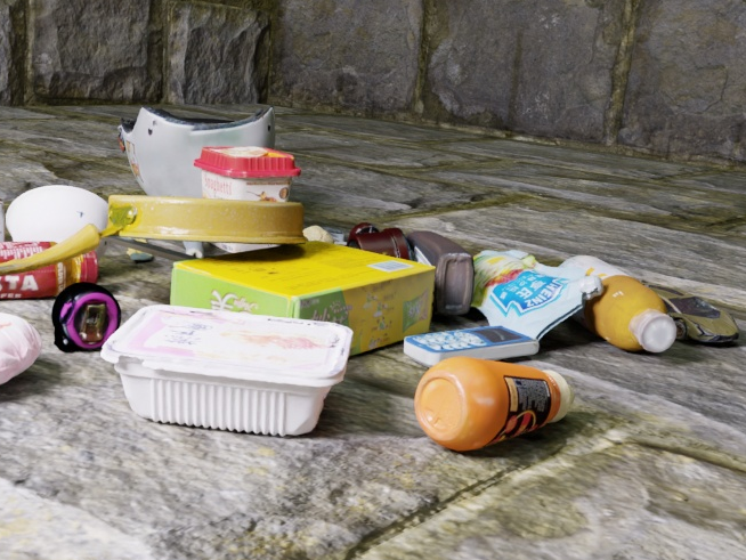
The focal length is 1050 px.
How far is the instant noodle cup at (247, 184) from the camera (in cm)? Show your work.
Edge pixels: (245, 146), (245, 252)
Physical size ~ 13.6 cm
Size in the image = 252 - 146 = 106 px
Depth = focal length * physical size / size in the image = 1050 * 13.6 / 106 = 134.7 cm
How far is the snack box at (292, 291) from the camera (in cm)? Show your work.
Edge pixels: (172, 264), (430, 319)
Physical size ~ 24.9 cm
Size in the image = sqrt((430 - 172)**2 + (319 - 264)**2) = 264 px
Depth = focal length * physical size / size in the image = 1050 * 24.9 / 264 = 99.0 cm
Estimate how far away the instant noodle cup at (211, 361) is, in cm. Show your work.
Edge pixels: (100, 352), (341, 380)
Physical size ~ 18.2 cm
Size in the image = sqrt((341 - 100)**2 + (380 - 352)**2) = 243 px
Depth = focal length * physical size / size in the image = 1050 * 18.2 / 243 = 78.6 cm
